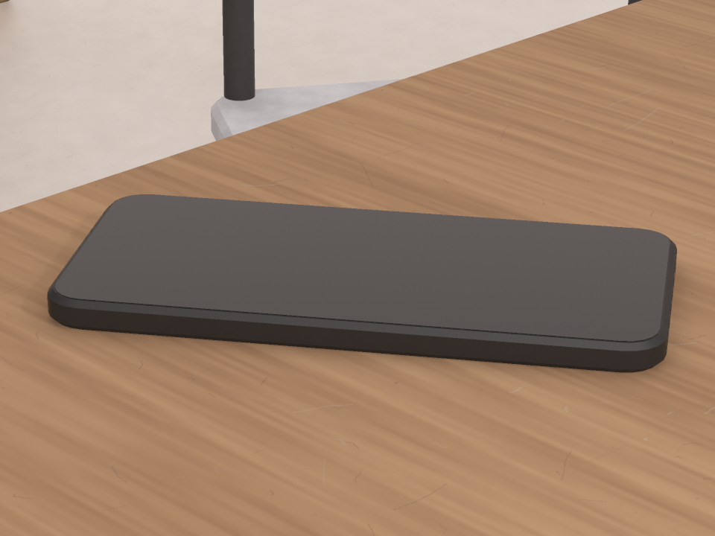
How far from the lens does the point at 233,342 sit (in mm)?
566

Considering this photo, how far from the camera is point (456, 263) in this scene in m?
0.59

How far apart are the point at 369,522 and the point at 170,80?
3.04m

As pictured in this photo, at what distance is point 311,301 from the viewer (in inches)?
22.39

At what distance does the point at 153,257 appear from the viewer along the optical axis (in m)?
0.59

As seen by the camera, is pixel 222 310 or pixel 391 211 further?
pixel 391 211

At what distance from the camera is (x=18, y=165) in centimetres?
316.0

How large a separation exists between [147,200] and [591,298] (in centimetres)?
13.3

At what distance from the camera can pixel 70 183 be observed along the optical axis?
3.10 m

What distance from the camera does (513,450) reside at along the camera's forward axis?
20.27 inches

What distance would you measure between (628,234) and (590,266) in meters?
0.03

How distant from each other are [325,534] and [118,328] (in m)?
0.11

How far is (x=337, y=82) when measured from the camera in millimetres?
3492

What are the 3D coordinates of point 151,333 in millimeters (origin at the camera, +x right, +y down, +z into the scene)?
(-51, 16, 568)

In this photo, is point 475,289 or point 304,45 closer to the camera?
point 475,289

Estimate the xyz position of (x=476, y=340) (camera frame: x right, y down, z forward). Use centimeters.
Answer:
(2.9, 1.8, 55.3)
